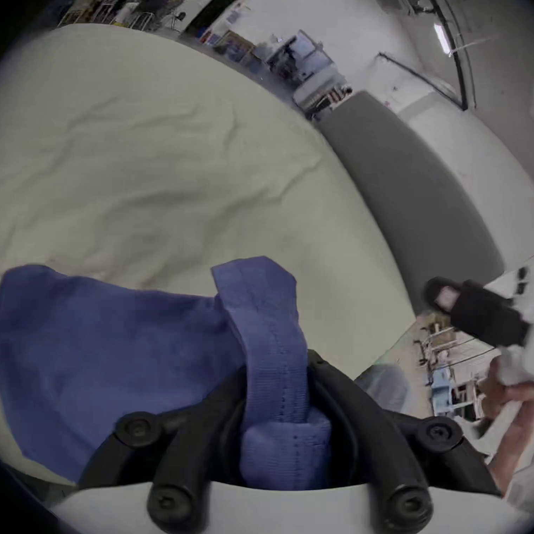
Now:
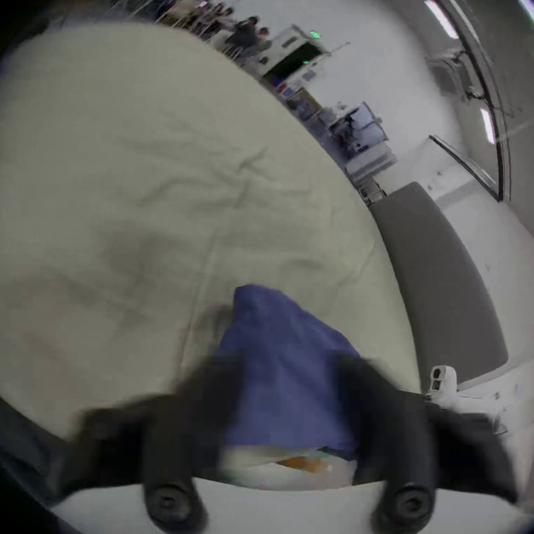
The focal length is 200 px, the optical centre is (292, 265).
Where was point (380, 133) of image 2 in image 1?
[324, 58]
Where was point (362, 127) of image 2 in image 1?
[305, 56]
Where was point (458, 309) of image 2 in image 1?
[436, 217]
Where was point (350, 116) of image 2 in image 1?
[288, 47]
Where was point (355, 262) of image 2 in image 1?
[276, 178]
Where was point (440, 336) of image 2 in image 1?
[421, 250]
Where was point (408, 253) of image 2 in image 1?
[367, 165]
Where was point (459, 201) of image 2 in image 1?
[421, 113]
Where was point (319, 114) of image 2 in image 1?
[252, 51]
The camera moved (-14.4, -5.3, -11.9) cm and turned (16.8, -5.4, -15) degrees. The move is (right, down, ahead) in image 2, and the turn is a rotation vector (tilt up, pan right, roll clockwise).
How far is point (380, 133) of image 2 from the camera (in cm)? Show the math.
In image 1: (324, 58)
Lens distortion: too large to triangulate
Depth: about 605.8 cm
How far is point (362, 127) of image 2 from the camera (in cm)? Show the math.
In image 1: (305, 56)
Lens distortion: too large to triangulate
Depth: about 607.2 cm
